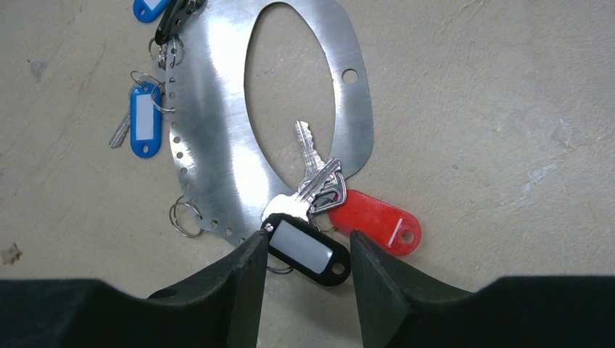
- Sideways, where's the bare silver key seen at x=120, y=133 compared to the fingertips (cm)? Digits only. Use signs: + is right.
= -12.7
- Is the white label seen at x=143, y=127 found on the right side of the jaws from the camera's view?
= no
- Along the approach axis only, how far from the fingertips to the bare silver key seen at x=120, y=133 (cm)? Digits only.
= 8.2
